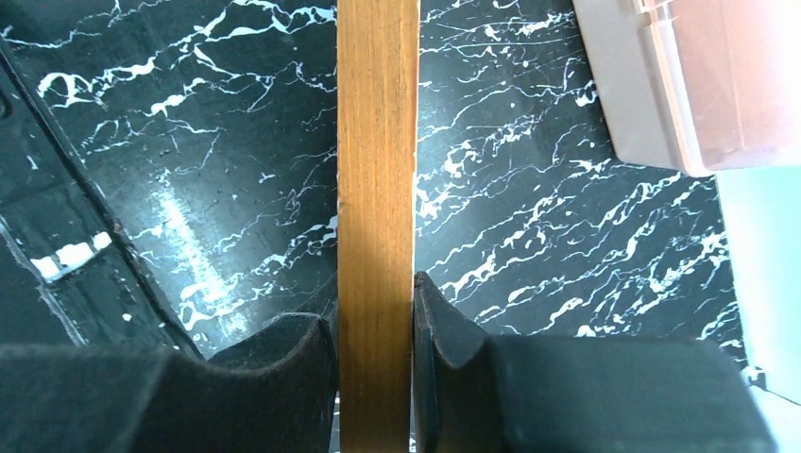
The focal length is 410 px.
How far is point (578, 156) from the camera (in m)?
0.507
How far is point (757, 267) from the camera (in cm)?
62.2
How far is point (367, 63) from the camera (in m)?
0.109
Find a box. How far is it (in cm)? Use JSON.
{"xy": [699, 75], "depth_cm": 37.0}
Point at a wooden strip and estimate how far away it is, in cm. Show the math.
Pixel: (378, 142)
Endpoints: (338, 226), (413, 226)
Apparent size = 413 − 338 = 75 px
Physical size ≈ 2.1 cm
Depth = focal length × physical size ÷ apparent size = 410 × 2.1 ÷ 75 = 11.5 cm
